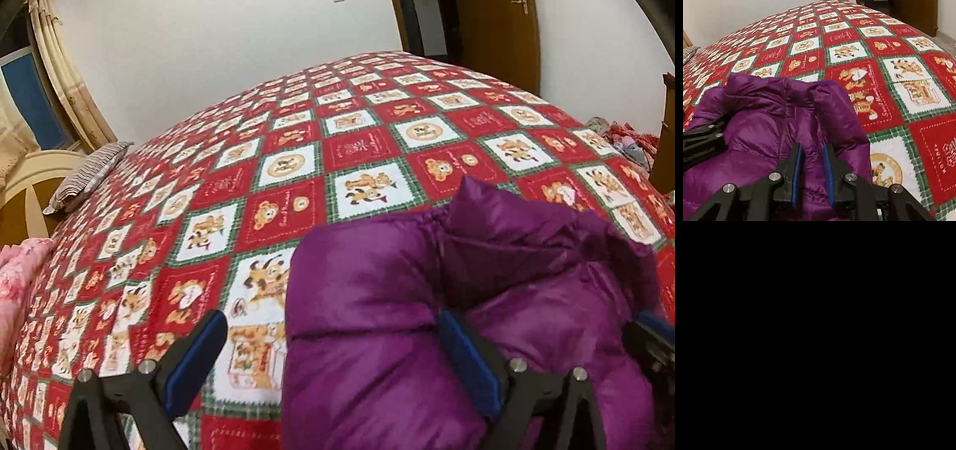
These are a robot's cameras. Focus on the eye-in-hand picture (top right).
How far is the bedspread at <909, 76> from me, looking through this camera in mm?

206

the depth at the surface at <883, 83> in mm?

211

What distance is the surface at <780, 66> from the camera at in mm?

325

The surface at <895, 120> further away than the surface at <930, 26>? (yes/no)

No.

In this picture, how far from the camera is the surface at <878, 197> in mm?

65

